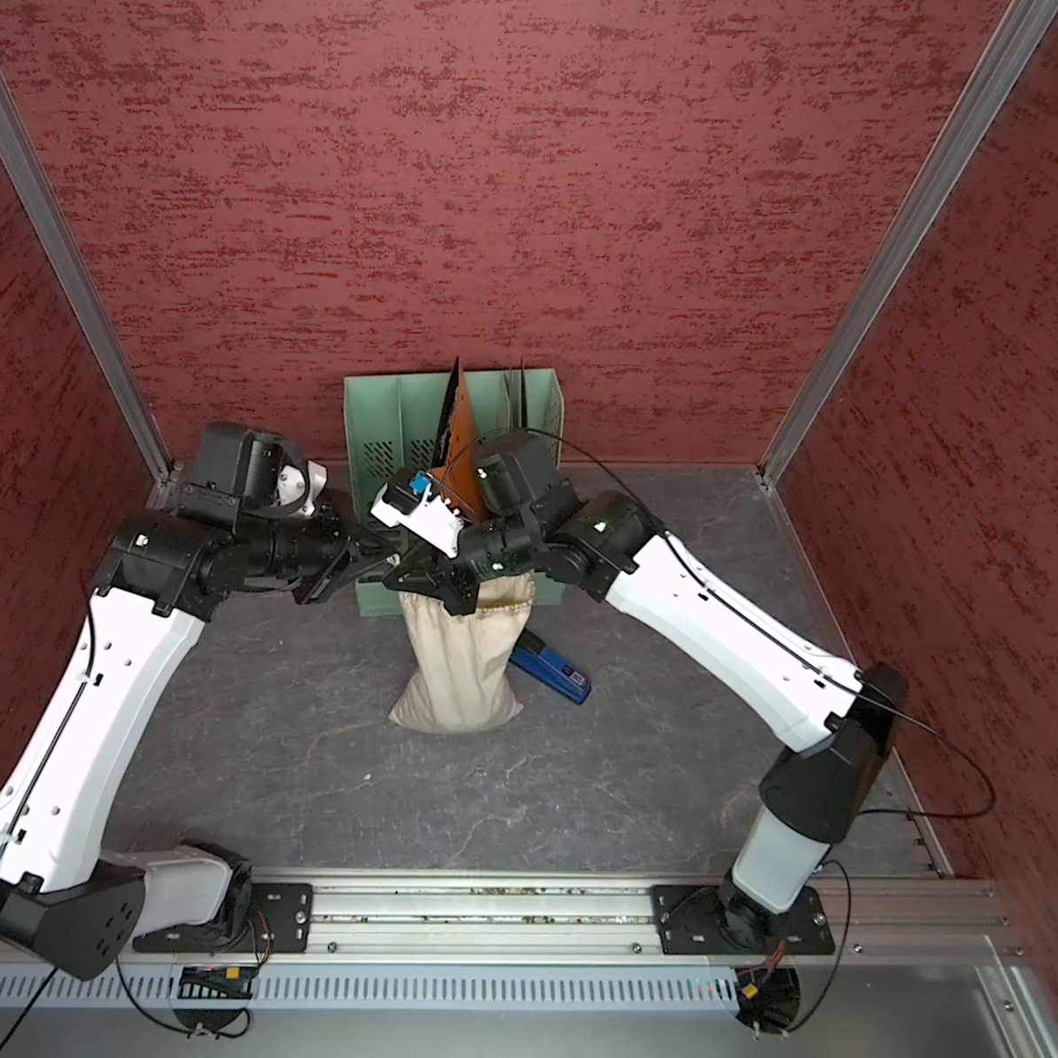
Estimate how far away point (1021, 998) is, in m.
0.72
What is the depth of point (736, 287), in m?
0.98
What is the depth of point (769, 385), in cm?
112.6
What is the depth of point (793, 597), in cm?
105.9
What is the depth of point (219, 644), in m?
0.99
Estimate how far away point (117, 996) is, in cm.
70.8
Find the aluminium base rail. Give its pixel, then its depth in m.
(381, 942), 0.744 m
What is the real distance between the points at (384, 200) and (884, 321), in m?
0.77
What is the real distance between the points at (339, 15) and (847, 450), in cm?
96.9
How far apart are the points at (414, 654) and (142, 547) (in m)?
0.38
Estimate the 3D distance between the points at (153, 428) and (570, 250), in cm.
80.0
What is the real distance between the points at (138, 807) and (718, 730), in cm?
80.2
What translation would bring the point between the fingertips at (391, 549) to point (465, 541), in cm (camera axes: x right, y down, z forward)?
7.5, -0.9, -4.5
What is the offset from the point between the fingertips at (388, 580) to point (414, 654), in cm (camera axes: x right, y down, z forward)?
2.7, 9.1, 5.2
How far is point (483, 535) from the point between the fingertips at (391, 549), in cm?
10.9
